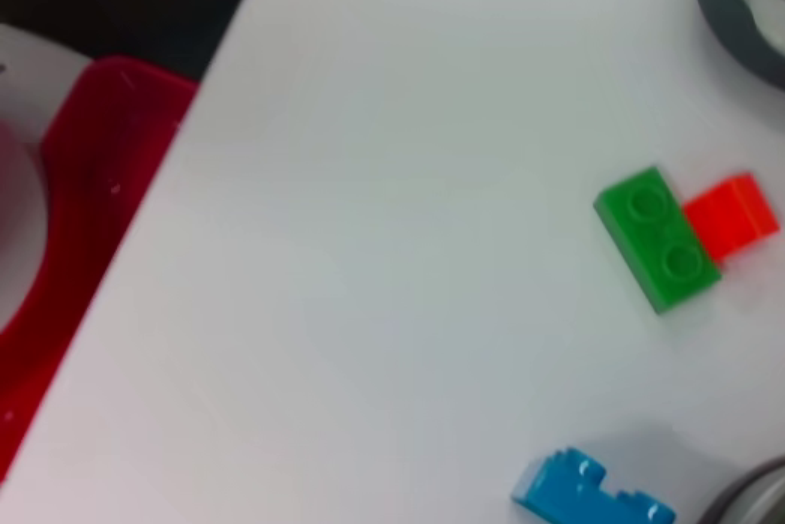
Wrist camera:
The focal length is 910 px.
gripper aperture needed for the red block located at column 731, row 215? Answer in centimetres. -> approx. 1.7 centimeters
